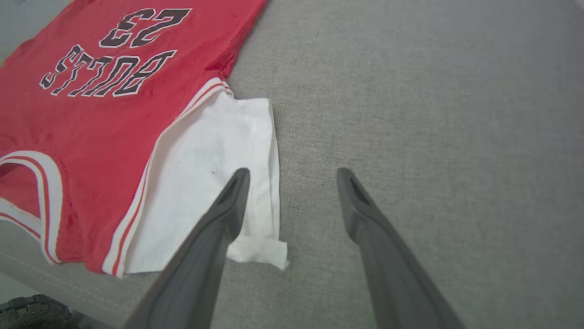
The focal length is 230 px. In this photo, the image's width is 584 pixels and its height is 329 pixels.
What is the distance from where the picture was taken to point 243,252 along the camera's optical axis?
14.1 centimetres

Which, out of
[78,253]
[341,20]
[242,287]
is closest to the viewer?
[242,287]

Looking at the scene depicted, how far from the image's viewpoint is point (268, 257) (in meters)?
0.14

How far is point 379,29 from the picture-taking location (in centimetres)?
23.5

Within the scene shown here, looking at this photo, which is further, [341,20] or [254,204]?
[341,20]

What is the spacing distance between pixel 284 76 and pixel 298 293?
0.578 ft

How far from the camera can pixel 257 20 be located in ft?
0.84

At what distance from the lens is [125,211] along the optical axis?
163 millimetres

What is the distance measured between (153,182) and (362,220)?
157 millimetres

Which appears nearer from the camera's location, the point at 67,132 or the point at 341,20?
the point at 67,132

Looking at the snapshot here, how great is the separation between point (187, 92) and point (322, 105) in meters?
0.12

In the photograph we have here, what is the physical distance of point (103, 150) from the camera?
0.618 feet

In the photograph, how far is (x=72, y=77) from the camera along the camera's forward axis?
235 millimetres

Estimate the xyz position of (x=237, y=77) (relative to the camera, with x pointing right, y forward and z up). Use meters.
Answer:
(-0.051, 0.212, 0.080)

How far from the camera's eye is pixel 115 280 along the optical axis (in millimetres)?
151

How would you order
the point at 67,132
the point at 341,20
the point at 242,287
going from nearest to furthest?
the point at 242,287, the point at 67,132, the point at 341,20

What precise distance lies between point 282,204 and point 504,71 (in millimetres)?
236

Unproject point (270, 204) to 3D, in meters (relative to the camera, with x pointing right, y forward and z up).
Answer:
(-0.014, 0.152, -0.029)

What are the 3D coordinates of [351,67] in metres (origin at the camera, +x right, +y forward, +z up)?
(0.057, 0.208, 0.088)

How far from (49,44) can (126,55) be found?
0.15 metres

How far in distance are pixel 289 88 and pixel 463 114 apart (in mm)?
144

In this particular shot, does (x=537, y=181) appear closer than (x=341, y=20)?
Yes

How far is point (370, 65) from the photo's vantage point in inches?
8.20
